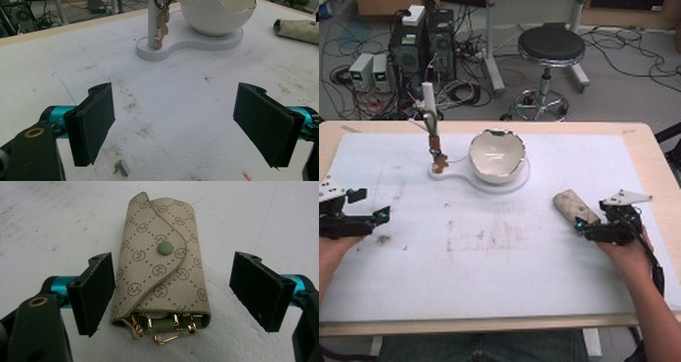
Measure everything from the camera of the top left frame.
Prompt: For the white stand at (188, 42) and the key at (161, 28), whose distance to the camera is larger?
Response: the white stand

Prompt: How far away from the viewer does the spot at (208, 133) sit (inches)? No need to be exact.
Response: about 7 in

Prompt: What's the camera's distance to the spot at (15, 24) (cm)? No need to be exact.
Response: about 115 cm

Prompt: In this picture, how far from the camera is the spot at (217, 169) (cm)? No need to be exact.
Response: about 15 cm

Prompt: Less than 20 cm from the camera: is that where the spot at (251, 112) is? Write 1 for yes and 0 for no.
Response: 1

